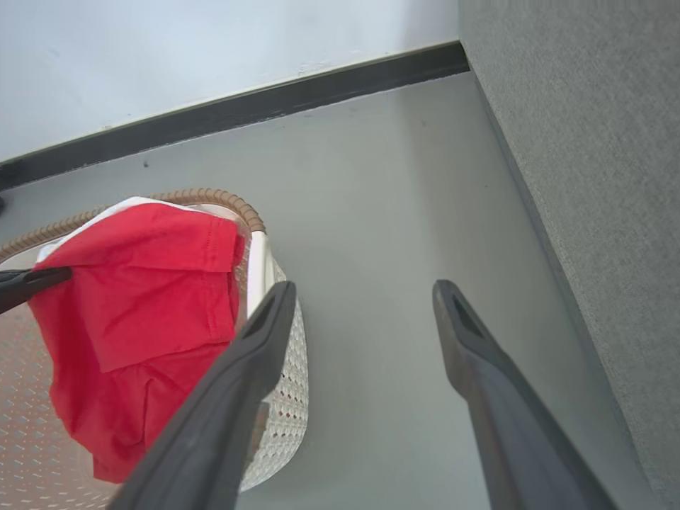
Q: Is the grey sofa @ <667, 212> at a shallower depth than the spot at <267, 273>? Answer in JSON.
A: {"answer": true}
Q: What's the depth to the spot at <178, 49>? I need it in inches. Answer in JSON.
A: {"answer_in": 19.0}
Q: What's the range from the camera to the spot at <212, 223>? I need it in inches. Answer in JSON.
A: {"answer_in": 10.6}
Q: The spot at <654, 201> further away than the spot at <576, 421>? Answer in JSON.
A: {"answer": false}
Q: What's the straight distance from the grey sofa @ <667, 212> over to the spot at <477, 162>? I need it in inches. Answer in JSON.
A: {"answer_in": 12.4}
Q: Not the pixel distance, the real one: how far is the spot at <212, 223> from the spot at <576, 421>? I need it in inches. Answer in JSON.
A: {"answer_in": 13.2}
Q: Depth of the spot at <477, 162> from the viewer? I need it in inches. Answer in JSON.
A: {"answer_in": 16.5}
Q: Camera distance of the spot at <297, 45>? I need it in inches. Answer in JSON.
A: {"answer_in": 18.9}
